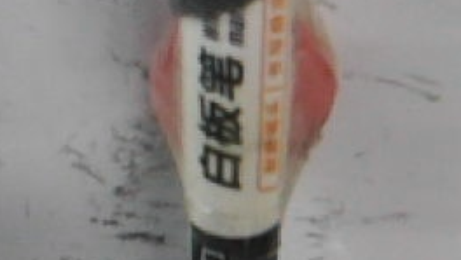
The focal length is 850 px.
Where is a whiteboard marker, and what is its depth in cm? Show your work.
Location: (229, 213)
Edges: (166, 137), (318, 137)
Span in the image = 318 - 166 = 152 px
Real span ≈ 2.4 cm
Distance from the camera = focal length · real span / span in the image = 850 · 2.4 / 152 = 13.4 cm
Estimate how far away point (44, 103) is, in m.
0.147
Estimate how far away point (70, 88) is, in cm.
14.6
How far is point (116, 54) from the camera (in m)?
0.142
